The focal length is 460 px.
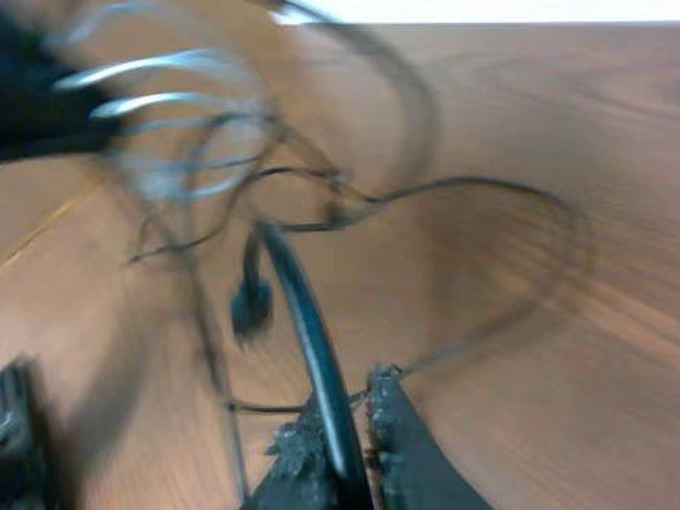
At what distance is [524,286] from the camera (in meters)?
0.348

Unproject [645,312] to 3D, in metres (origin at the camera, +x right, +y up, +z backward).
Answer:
(0.200, -0.038, -0.298)

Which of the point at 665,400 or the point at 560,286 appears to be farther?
the point at 560,286

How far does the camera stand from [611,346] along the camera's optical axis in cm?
29.4

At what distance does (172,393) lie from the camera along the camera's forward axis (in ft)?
1.448

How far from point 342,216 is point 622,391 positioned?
303 mm

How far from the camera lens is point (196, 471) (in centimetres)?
37.5

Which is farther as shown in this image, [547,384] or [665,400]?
[547,384]

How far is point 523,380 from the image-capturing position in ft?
1.000

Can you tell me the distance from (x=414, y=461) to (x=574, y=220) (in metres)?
0.352

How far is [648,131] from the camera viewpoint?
0.387 m

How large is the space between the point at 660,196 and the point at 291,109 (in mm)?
512

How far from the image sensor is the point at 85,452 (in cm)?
44.4

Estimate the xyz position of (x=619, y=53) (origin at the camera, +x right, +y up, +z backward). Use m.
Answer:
(0.286, 0.206, -0.462)

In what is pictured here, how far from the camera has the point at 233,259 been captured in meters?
0.530

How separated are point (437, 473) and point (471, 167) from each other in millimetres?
426

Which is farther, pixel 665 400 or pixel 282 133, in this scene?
pixel 282 133
